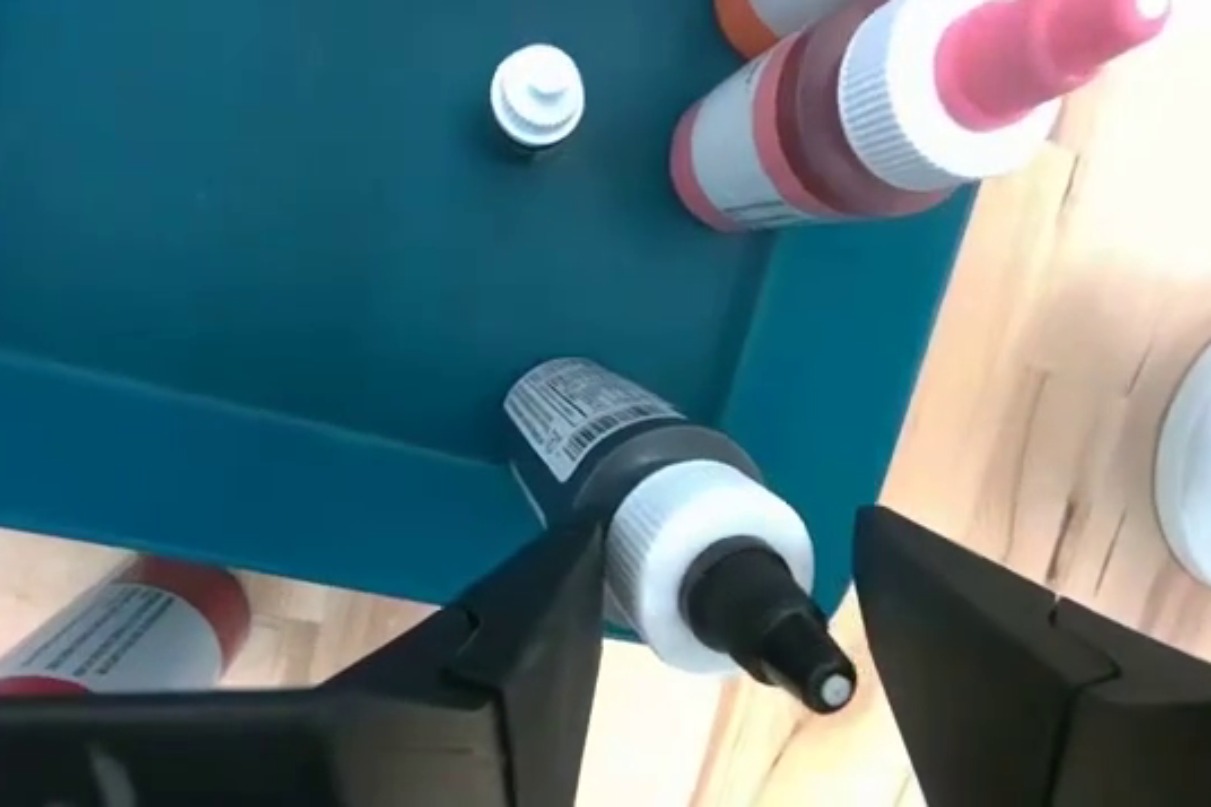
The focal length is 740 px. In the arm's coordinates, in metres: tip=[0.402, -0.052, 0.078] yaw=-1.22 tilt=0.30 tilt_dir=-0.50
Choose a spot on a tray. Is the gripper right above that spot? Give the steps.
Tray: at (263, 276)
Spot straight below the gripper: (731, 530)
Error right in the image ≈ -0.085 m
Error up in the image ≈ 0.038 m
Image right, in the arm's axes = (cos(yaw), sin(yaw)) = (cos(-1.22), sin(-1.22)) = (0.344, -0.939)
Image up, in the arm's axes = (-sin(yaw), cos(yaw)) = (0.939, 0.344)
Move = error right · image right + error up · image up = -0.085 · (0.344, -0.939) + 0.038 · (0.939, 0.344) = (0.006, 0.093) m
New position = tip + move = (0.402, -0.052) + (0.006, 0.093) = (0.408, 0.041) m
Length of the move = √(0.006² + 0.093²) = 0.093 m
Lined up (within 0.02 m)? 0.093 ≥ 0.02, so no
